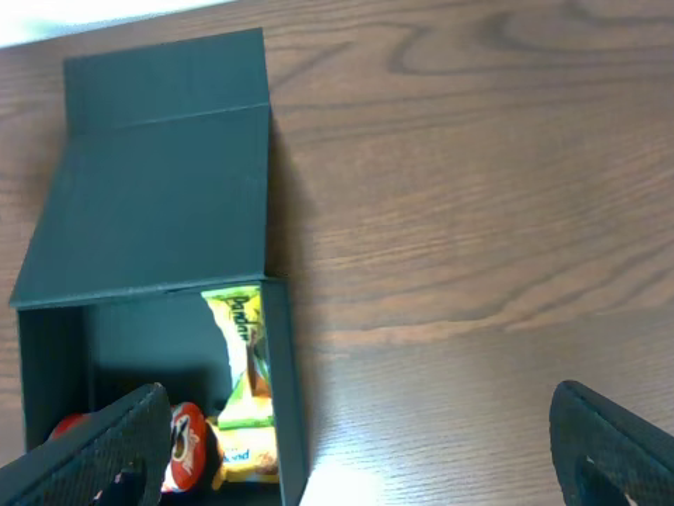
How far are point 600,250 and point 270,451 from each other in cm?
33.2

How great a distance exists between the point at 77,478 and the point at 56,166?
439 mm

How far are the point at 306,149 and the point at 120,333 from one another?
242 mm

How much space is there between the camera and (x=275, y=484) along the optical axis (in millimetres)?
390

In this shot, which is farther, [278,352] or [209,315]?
[209,315]

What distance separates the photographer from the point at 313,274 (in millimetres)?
416

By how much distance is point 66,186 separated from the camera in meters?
0.413

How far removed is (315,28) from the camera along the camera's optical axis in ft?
1.420

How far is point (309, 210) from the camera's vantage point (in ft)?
1.381

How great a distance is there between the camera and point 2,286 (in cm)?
44.7

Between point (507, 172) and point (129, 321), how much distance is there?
1.218ft

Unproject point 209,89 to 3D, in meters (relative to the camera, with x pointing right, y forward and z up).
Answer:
(-0.121, 0.438, 0.156)

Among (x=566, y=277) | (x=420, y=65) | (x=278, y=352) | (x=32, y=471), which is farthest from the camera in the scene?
(x=420, y=65)

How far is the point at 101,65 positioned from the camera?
1.481 ft

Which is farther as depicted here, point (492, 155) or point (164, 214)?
point (492, 155)

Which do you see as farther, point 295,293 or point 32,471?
point 295,293

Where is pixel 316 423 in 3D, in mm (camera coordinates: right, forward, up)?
(-18, 407, -152)

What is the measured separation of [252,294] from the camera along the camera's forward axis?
15.51 inches

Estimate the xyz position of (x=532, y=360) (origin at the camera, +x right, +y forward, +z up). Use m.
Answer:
(0.171, 0.391, -0.094)

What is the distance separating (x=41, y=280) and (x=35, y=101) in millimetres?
206

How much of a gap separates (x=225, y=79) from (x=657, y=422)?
49.5 centimetres

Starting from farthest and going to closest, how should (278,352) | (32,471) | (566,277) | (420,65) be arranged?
(420,65) → (566,277) → (278,352) → (32,471)

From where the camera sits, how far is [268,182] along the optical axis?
15.16 inches
